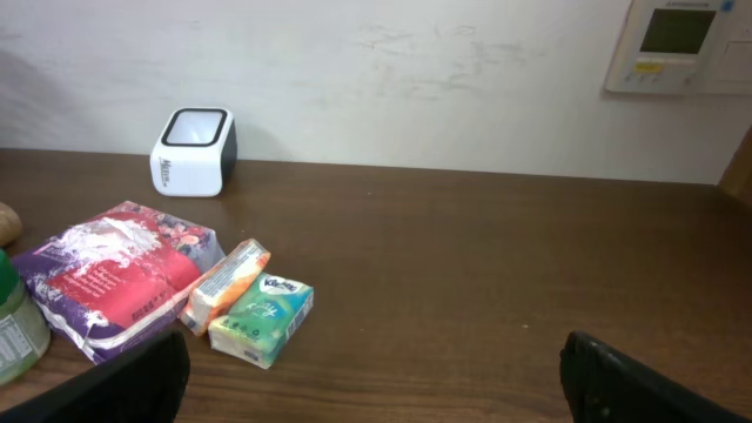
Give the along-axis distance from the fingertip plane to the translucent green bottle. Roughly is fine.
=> 13 cm.
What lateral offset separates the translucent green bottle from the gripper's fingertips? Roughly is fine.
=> 24 cm to the left.
